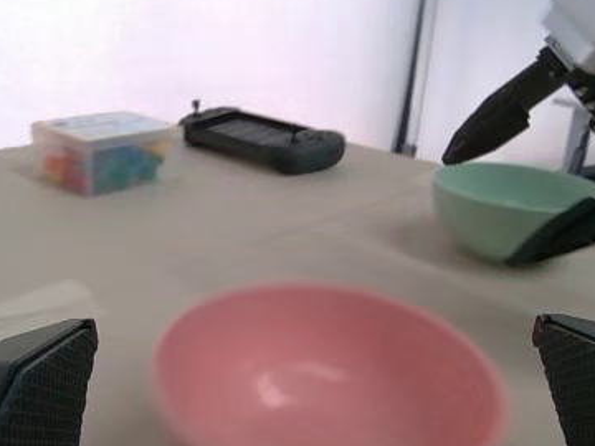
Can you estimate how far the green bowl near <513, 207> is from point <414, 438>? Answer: roughly 23.3 cm
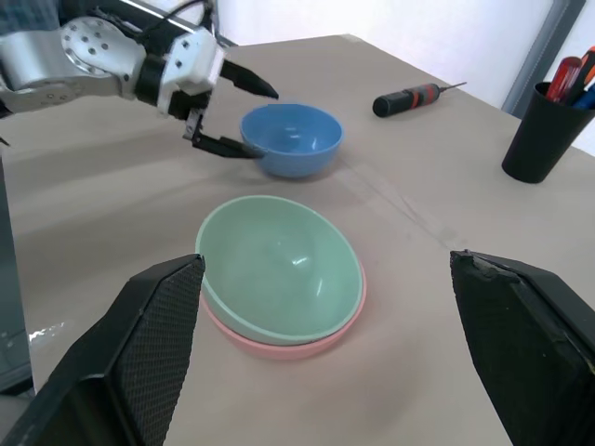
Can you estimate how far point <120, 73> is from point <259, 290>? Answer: roughly 24.6 cm
